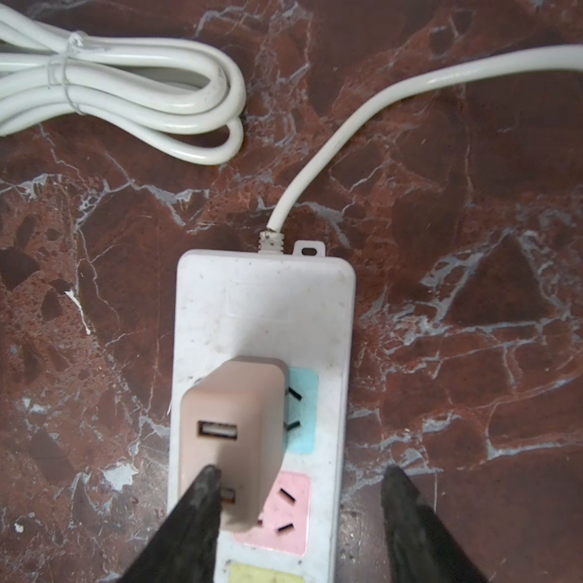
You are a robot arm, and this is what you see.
To bring the white power strip at (x=263, y=302) over to the peach plug at (x=233, y=428), does the robot need to move it down or up in the image? Return JSON.
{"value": "down"}
Which side should the gripper move toward to increase its distance from the white power strip at (x=263, y=302)? Return JSON.
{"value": "right"}
If a person carried the peach plug at (x=233, y=428) to the white power strip at (x=263, y=302), would they be moving it farther from the camera or closer to the camera? Return JSON.
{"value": "farther"}
Lateral avoidance of the peach plug at (x=233, y=428): which direction should the gripper move? Return JSON.
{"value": "right"}
